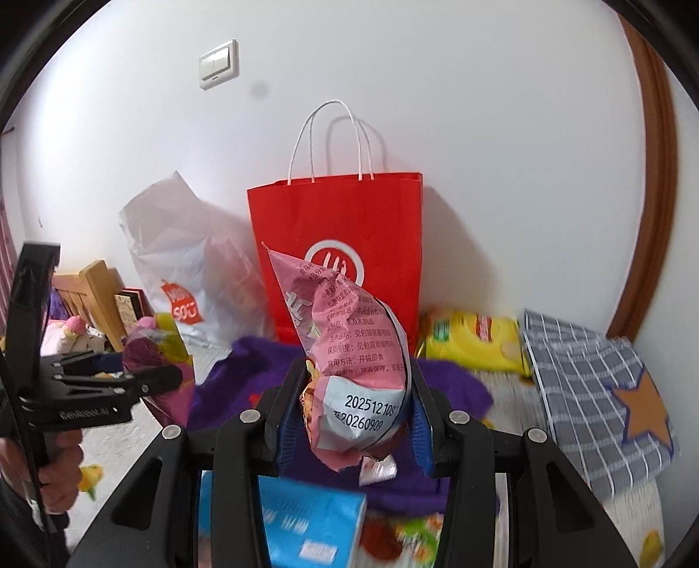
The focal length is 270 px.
the blue tissue pack at 306,520 depth:
15.7 cm.
the light pink snack bag at 354,363 depth:
9.0 cm.
the purple towel at 245,385 depth:
36.8 cm.
pixel 332,352 depth:
9.2 cm.
